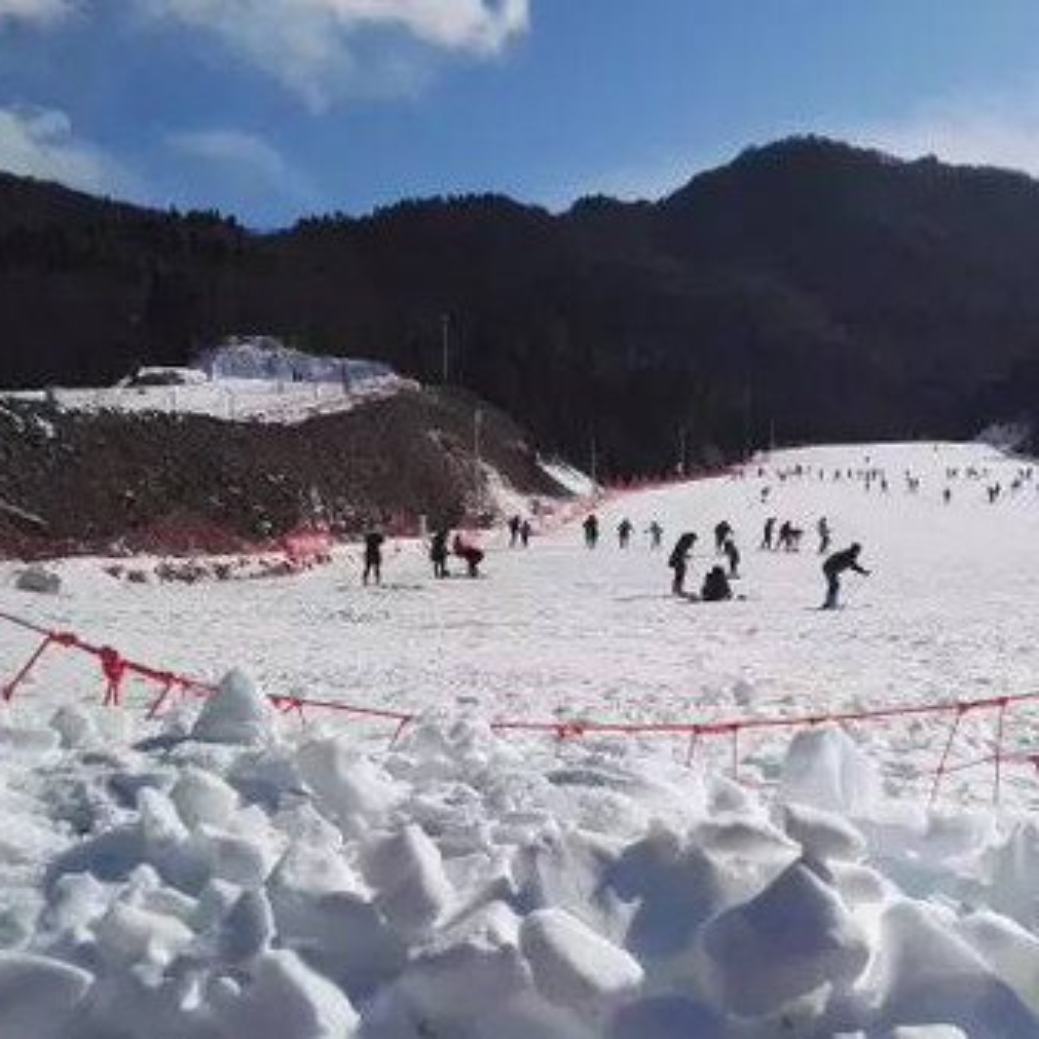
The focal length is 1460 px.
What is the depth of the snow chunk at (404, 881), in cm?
455.9
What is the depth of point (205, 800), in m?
5.703
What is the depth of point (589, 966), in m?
4.121
